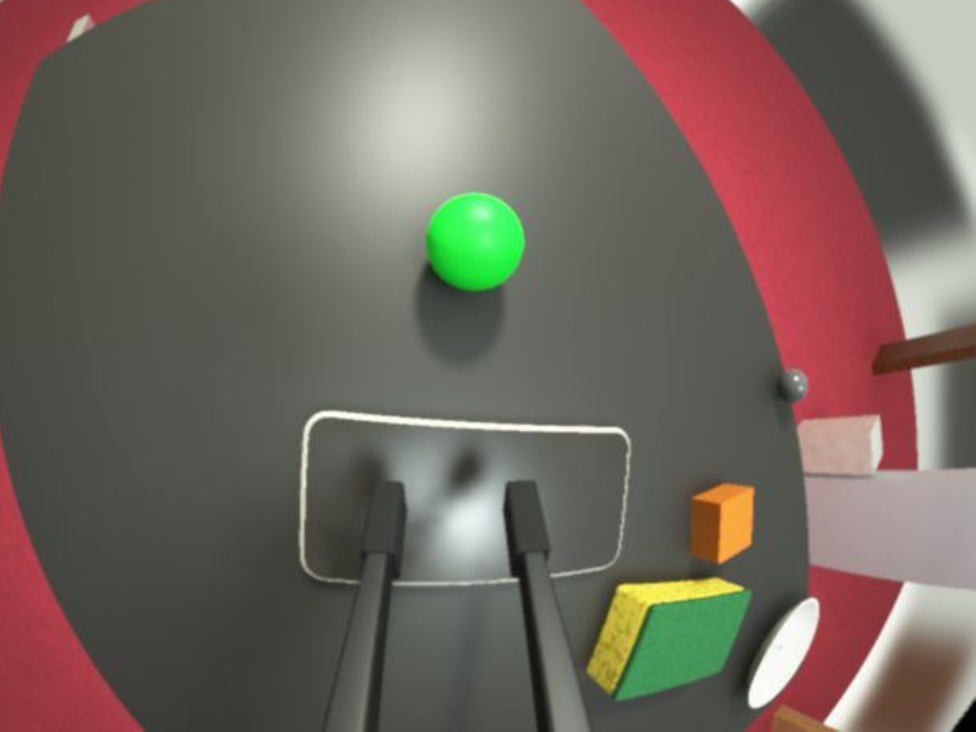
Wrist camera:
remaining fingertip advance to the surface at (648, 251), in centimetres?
12.6 centimetres.

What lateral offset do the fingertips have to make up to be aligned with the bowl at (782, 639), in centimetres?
Right: 31.5 centimetres.

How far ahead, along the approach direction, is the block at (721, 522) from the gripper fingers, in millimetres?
14 millimetres.

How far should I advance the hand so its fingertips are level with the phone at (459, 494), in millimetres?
21 millimetres.

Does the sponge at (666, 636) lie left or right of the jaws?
Right.

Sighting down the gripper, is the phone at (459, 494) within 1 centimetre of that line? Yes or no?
No.

